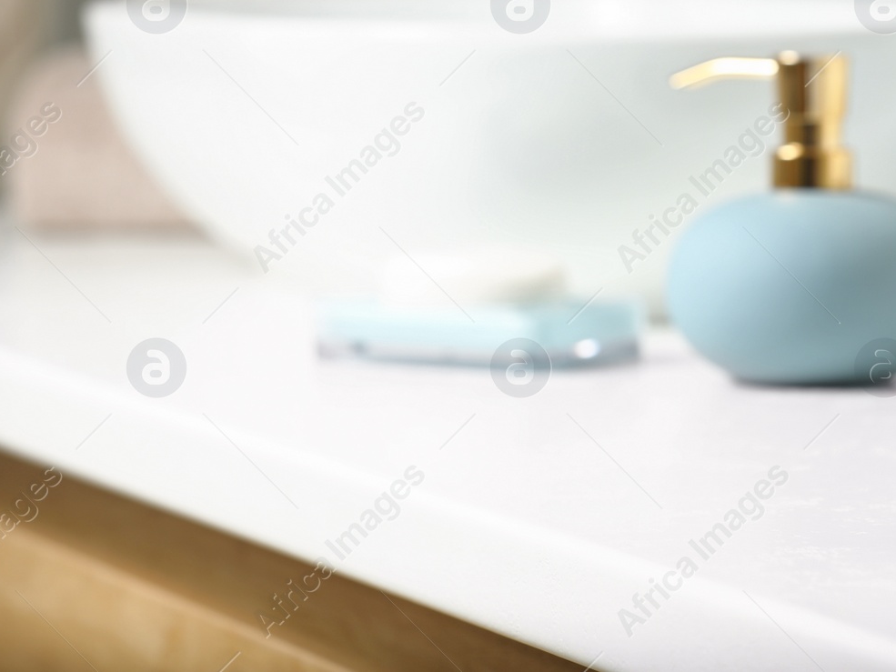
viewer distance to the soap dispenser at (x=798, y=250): 97.3 centimetres
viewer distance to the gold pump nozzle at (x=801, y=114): 101.5 centimetres
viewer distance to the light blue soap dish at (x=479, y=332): 102.4 centimetres
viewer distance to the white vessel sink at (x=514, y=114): 108.0 centimetres
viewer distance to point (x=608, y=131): 108.2 centimetres
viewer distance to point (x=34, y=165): 135.0 centimetres
